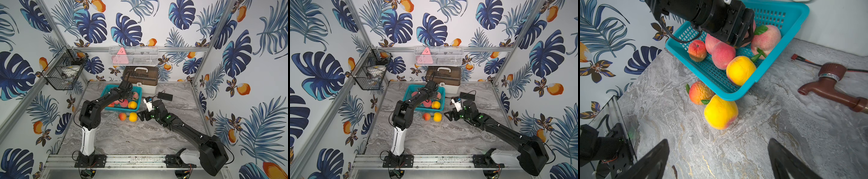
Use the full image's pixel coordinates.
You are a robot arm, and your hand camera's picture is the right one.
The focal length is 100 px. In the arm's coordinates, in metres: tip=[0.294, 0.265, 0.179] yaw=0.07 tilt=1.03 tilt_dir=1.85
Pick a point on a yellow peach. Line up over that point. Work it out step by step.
Yellow peach: at (721, 112)
Where the gripper would land: (743, 148)
Gap right in the picture: about -0.032 m
Gap up in the picture: about 0.062 m
Picture right, in the arm's axes = (cos(yaw), sin(yaw)) = (cos(0.07), sin(0.07)) = (0.998, 0.070)
Picture up, in the arm's axes = (-sin(yaw), cos(yaw)) = (-0.070, 0.998)
Move = gap right * picture right + gap up * picture up = -0.032 * (0.998, 0.070) + 0.062 * (-0.070, 0.998) = (-0.036, 0.060) m
Goal = tip + move = (0.294, 0.265) + (-0.036, 0.060) = (0.258, 0.325) m
Distance to move = sqrt((-0.036)^2 + 0.060^2) = 0.070 m
Already lined up (within 0.02 m)? 0.070 >= 0.02, so no
